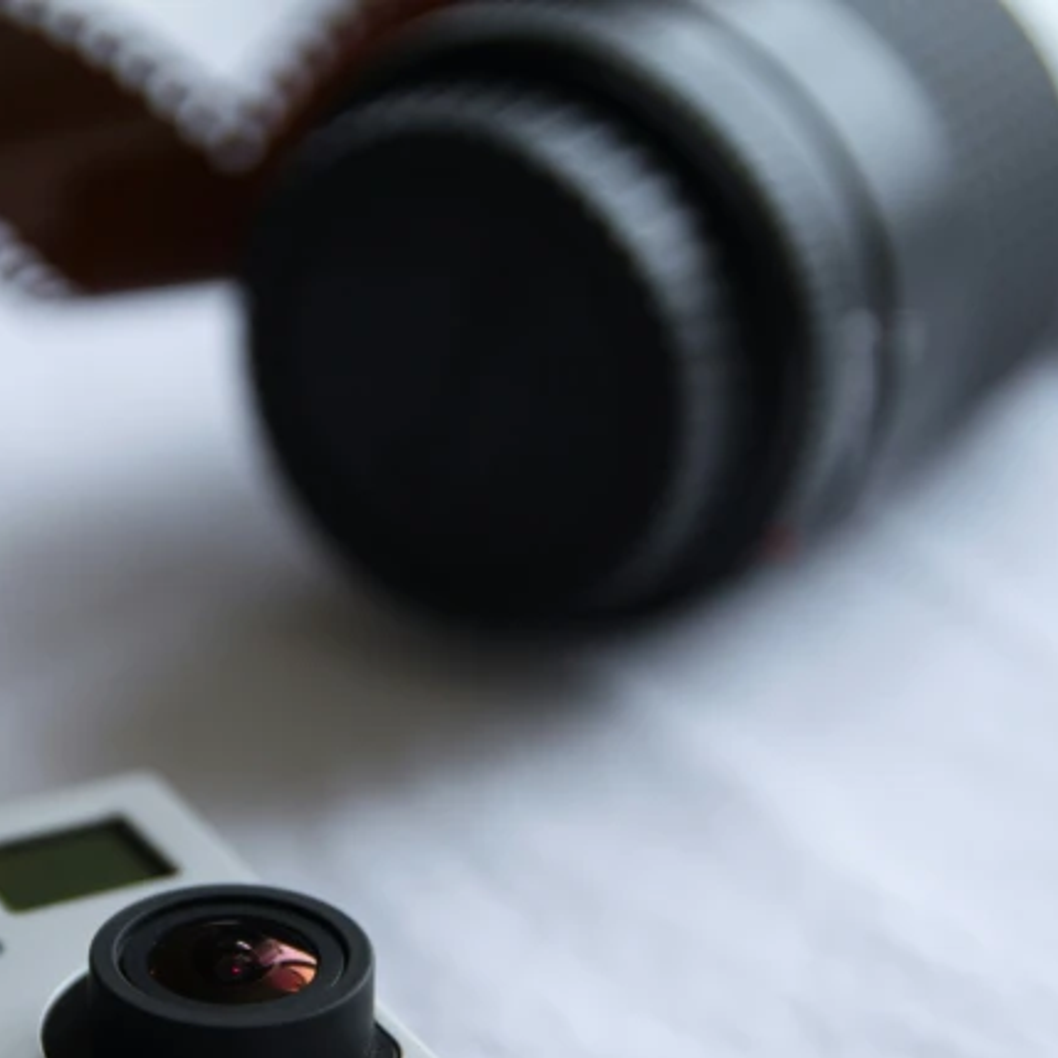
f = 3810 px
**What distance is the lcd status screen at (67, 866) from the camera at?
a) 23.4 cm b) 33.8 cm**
b

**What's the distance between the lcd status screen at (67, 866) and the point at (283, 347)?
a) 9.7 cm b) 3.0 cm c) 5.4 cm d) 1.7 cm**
a

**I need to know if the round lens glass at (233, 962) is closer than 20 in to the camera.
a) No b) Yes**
b

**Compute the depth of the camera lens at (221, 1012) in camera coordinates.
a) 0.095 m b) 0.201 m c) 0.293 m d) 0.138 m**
c

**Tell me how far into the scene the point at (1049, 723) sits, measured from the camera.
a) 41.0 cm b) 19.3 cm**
a

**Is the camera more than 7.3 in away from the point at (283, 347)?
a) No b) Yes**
b

